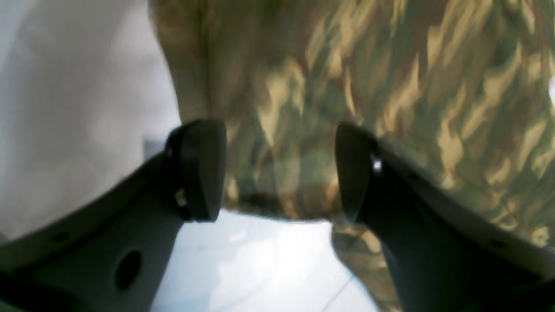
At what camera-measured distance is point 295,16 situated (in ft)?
0.635

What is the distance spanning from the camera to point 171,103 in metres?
0.197

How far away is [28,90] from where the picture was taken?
0.591 feet

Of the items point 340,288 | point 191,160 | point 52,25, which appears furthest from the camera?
point 340,288

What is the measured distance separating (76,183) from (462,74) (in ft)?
1.165

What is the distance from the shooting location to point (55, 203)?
19.5 centimetres

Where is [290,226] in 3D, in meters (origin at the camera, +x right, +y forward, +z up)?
(0.012, 0.229, -0.067)

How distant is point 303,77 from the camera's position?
0.638ft

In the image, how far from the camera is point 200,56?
0.597ft

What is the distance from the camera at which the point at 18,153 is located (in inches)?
7.30

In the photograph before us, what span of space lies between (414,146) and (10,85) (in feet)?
1.119

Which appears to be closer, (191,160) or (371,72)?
(191,160)

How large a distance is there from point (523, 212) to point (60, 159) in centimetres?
44.3

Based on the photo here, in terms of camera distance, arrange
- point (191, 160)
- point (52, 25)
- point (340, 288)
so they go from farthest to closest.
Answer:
point (340, 288) → point (52, 25) → point (191, 160)

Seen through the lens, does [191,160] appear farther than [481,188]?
No

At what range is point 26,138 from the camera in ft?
0.606

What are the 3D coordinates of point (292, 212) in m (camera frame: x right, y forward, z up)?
(0.013, 0.218, -0.052)

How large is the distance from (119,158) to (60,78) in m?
0.074

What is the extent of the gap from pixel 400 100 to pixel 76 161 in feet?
0.925

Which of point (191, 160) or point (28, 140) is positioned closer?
point (191, 160)

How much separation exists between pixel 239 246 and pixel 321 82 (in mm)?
165

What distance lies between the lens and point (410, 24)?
0.668 feet

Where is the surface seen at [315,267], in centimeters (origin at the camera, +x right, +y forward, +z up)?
(3.7, 23.9, -11.2)
